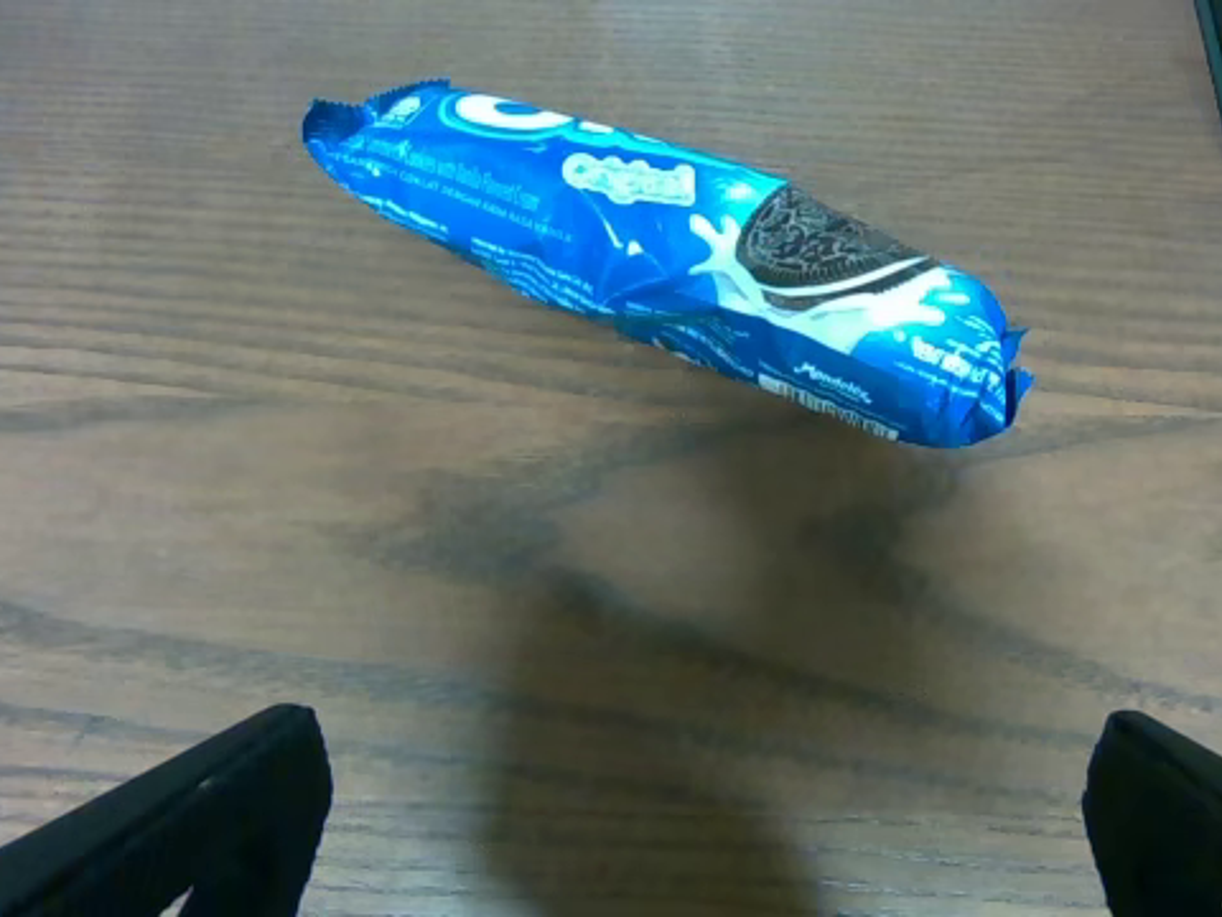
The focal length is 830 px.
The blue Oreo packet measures 0.047 m across.
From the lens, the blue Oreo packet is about 0.194 m away.
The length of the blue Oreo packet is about 0.183 m.
